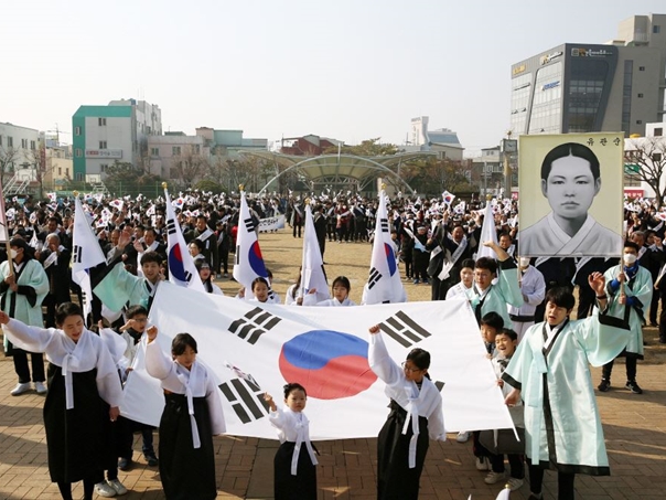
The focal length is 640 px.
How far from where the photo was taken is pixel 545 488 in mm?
5537

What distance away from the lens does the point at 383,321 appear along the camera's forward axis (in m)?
5.80

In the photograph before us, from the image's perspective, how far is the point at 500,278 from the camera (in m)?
6.49

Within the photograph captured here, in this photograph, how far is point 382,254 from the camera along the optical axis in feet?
25.6

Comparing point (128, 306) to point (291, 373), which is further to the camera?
point (128, 306)

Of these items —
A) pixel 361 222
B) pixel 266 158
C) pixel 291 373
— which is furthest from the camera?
pixel 266 158

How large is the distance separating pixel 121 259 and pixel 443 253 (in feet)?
24.7

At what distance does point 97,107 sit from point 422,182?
128ft

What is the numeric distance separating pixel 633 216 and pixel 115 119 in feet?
217

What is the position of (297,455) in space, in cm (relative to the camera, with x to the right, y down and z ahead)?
(-26, 147, 463)

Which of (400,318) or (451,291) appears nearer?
(400,318)

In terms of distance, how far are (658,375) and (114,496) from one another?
727cm

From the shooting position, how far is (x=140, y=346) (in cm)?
529

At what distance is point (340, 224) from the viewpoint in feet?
92.2

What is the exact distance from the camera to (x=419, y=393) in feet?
14.8

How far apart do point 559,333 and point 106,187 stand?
5054cm

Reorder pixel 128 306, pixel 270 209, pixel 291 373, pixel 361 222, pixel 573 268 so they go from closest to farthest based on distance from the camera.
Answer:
1. pixel 291 373
2. pixel 128 306
3. pixel 573 268
4. pixel 361 222
5. pixel 270 209

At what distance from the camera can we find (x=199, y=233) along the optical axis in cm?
1549

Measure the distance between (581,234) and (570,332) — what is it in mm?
1948

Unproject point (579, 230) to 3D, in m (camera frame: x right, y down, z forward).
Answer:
(2.45, -0.20, 6.44)

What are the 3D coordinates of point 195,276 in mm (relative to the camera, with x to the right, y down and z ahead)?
(-1600, 308, 7488)

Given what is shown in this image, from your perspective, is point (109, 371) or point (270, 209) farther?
point (270, 209)

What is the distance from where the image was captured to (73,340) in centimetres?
486
